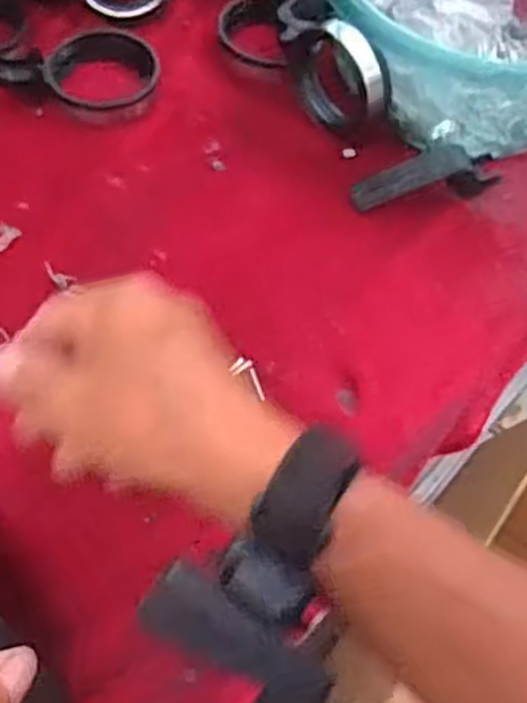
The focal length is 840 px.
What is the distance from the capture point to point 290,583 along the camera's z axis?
0.289 metres

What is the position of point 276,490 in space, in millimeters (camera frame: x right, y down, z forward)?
(4, 50, 296)

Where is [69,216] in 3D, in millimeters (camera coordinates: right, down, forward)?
(-118, -81, 504)

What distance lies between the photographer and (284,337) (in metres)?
0.477

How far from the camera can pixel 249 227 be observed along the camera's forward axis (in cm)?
51.7

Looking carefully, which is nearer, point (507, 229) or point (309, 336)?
point (309, 336)

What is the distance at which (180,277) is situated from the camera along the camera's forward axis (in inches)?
19.29

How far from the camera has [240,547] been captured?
0.292 meters

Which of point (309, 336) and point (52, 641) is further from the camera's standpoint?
point (309, 336)

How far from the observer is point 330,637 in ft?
0.942

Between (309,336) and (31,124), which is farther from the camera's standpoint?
(31,124)

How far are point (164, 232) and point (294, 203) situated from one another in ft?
0.278

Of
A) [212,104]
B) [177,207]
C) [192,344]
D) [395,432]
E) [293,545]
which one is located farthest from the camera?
[212,104]

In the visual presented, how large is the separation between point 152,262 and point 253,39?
0.202 meters

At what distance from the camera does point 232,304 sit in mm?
486

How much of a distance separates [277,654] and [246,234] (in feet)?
0.951

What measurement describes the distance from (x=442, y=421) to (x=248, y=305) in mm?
128

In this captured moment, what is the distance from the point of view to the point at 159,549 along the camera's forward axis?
0.386 m

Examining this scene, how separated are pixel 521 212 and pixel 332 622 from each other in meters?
0.342

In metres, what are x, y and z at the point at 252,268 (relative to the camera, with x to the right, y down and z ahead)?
(-0.008, -0.049, 0.501)

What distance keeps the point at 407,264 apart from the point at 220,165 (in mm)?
136

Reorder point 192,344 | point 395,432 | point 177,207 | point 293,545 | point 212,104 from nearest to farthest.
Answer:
point 293,545 < point 192,344 < point 395,432 < point 177,207 < point 212,104

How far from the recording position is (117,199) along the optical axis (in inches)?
20.40
